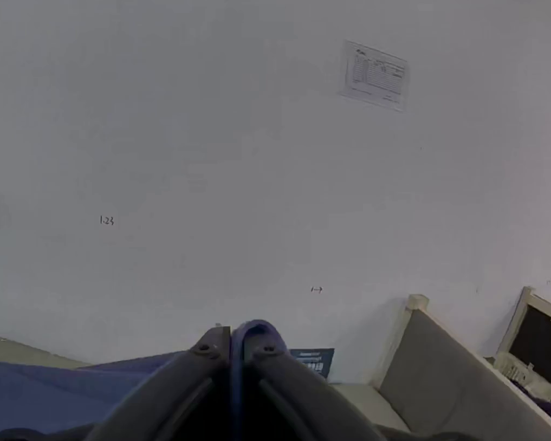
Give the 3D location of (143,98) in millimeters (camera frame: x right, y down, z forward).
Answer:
(-320, -297, 662)

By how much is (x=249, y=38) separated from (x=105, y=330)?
90.9 centimetres

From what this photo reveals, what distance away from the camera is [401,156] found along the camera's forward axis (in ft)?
2.82

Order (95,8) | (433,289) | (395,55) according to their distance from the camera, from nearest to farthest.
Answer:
(95,8) < (395,55) < (433,289)

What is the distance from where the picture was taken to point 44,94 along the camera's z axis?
1.944 ft

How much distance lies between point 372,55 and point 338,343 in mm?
895

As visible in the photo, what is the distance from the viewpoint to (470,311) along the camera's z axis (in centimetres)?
111.3

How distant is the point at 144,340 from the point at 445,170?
3.530ft

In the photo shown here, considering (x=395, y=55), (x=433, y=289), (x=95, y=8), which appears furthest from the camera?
(x=433, y=289)

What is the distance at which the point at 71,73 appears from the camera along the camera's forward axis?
0.60 metres

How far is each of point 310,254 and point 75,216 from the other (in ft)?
2.13

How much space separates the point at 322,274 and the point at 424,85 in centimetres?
65.7

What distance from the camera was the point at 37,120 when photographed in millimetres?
604

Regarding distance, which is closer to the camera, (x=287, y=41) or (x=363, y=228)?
(x=287, y=41)

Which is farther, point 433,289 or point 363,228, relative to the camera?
point 433,289

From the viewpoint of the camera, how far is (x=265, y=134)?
755 millimetres

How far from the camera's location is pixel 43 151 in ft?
2.06

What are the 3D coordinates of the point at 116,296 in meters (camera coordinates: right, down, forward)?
(-0.438, 0.221, 0.767)

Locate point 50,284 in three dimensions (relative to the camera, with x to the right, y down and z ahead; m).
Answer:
(-0.637, 0.199, 0.713)

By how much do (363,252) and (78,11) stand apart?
3.462 feet

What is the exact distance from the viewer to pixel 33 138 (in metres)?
0.61

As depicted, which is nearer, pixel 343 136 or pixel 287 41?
pixel 287 41

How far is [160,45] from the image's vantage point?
2.093 feet
